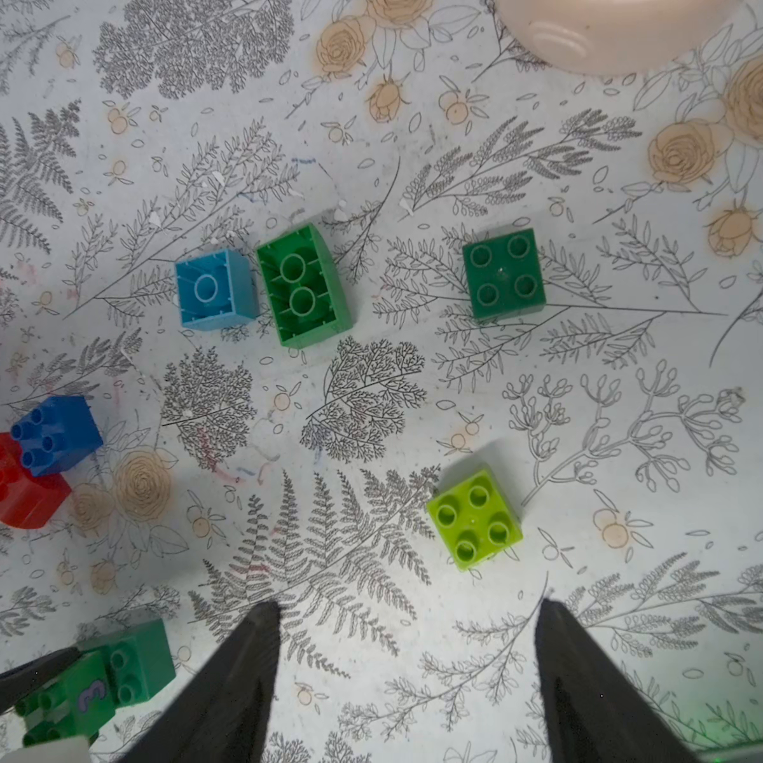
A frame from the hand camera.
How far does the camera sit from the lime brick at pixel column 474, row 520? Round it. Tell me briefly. About 19 centimeters.
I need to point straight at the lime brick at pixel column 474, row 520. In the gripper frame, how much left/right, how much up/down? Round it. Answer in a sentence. It's 3 centimeters to the right and 5 centimeters down in the gripper's frame.
